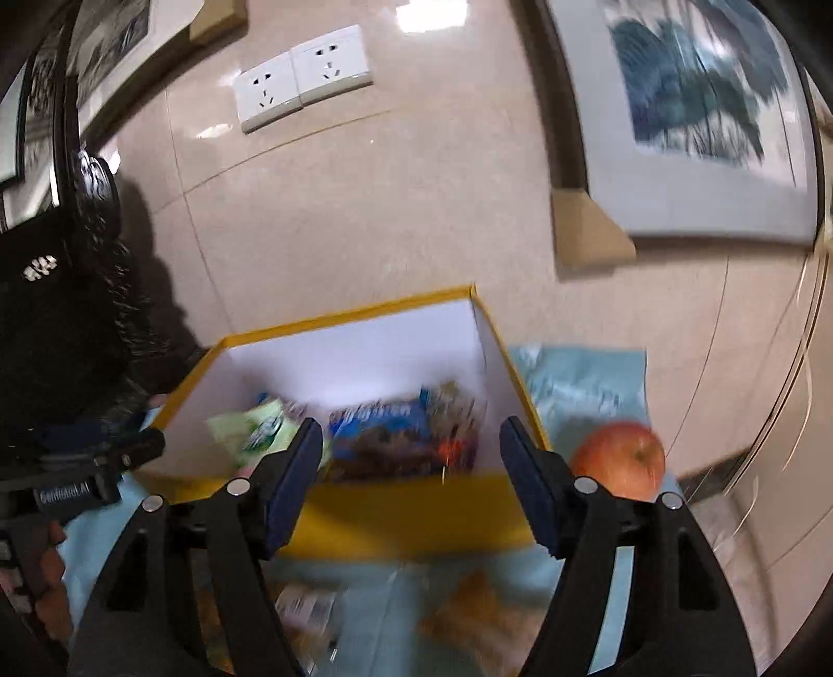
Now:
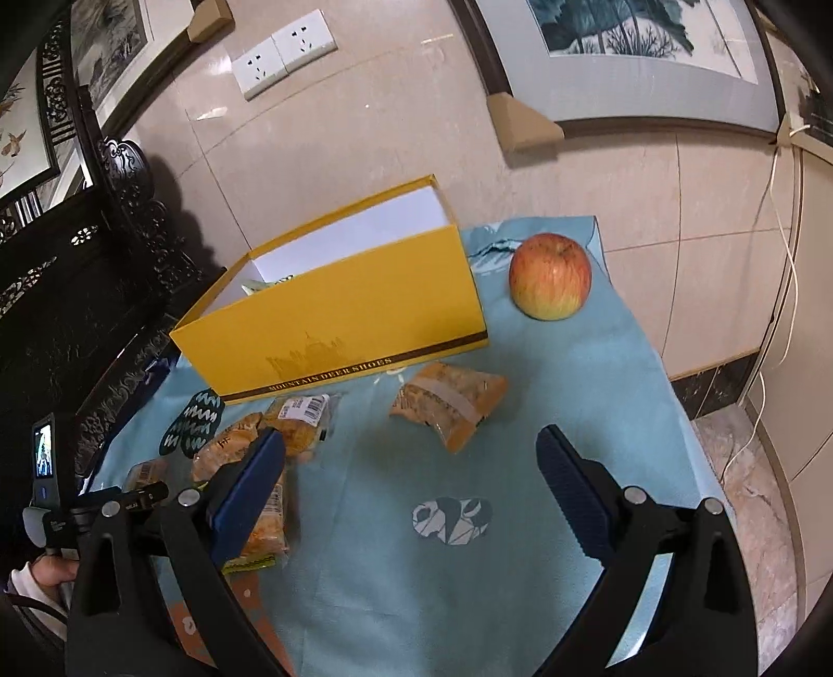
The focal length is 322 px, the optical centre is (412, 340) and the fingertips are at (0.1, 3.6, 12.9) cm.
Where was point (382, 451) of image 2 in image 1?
[407, 671]
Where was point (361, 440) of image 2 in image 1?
[379, 654]
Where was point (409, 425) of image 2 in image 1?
[439, 648]
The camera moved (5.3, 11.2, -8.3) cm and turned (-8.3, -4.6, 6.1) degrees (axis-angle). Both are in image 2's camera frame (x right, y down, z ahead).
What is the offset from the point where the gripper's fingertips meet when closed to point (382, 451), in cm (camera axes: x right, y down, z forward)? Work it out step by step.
Match in image 1: (407, 671)
Lens distortion: too large to triangulate
Depth by eye ≈ 23.7 cm
Right of the camera ≈ -2.3 cm
Down from the camera ≈ 8.5 cm
From the fingertips = (right, down, depth) - fingertips = (-2.3, 8.5, 23.7) - (0.1, 3.6, 12.9) = (-2.4, 4.9, 10.8) cm
If I closed now, would that point be between the fingertips? no
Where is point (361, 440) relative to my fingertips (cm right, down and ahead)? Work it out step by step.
Match in image 1: (379, 654)
Lens distortion: too large to triangulate
Depth by eye ≈ 25.3 cm
Right of the camera ≈ -4.2 cm
Down from the camera ≈ 8.2 cm
From the fingertips = (right, down, depth) - fingertips = (-4.2, 8.2, 25.3) - (0.1, 3.6, 12.9) = (-4.3, 4.6, 12.4) cm
If I closed now, would that point be between the fingertips? no
